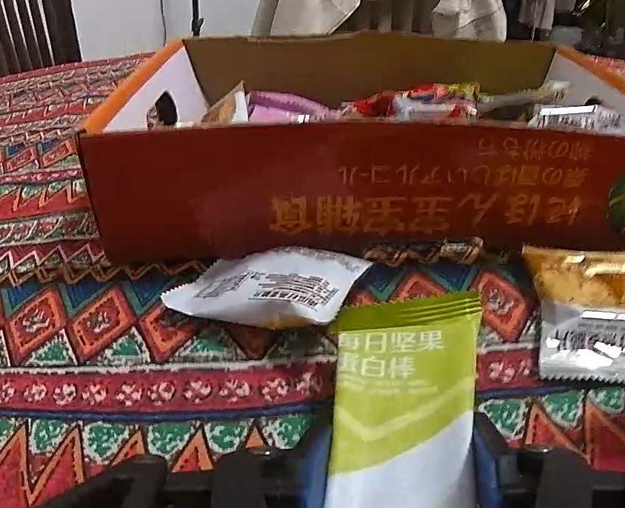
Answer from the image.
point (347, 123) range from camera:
222 mm
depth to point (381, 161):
234 mm
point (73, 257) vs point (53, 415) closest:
point (53, 415)
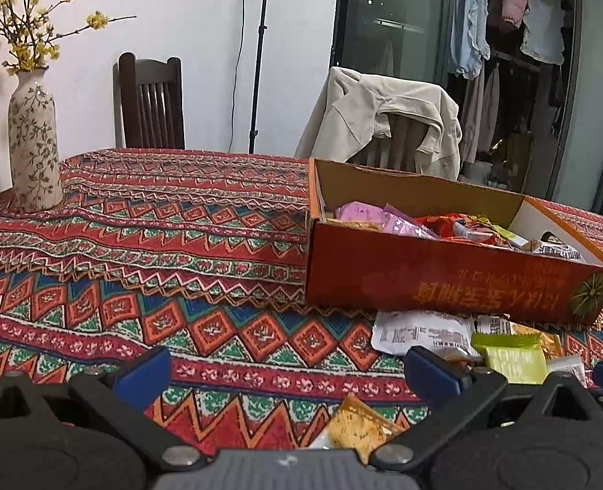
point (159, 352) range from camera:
120 mm
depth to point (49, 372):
183 mm
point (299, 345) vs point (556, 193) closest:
point (299, 345)
